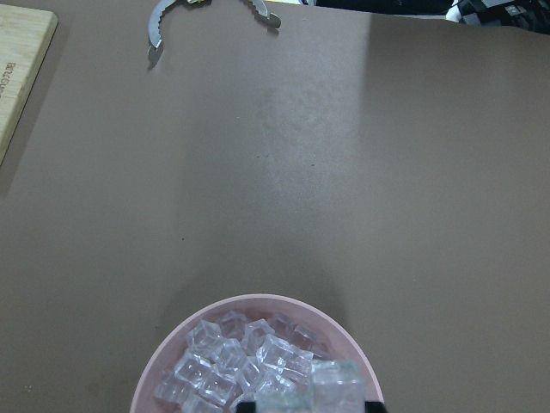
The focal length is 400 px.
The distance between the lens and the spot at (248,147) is 479mm.
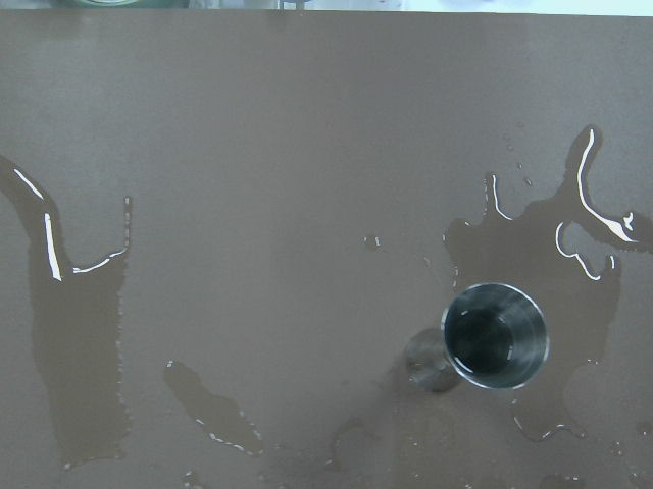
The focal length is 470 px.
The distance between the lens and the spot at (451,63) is 392mm.
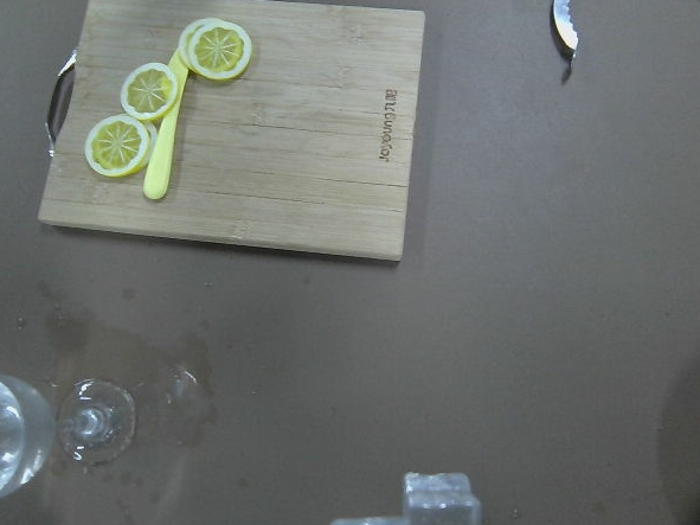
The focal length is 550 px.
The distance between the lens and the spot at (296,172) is 490mm.
